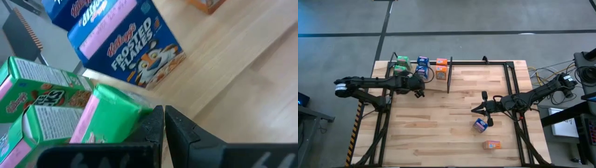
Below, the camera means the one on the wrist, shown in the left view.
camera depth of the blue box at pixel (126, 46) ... 13cm
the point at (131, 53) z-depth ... 14cm
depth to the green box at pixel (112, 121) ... 9cm
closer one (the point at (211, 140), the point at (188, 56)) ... the point at (211, 140)
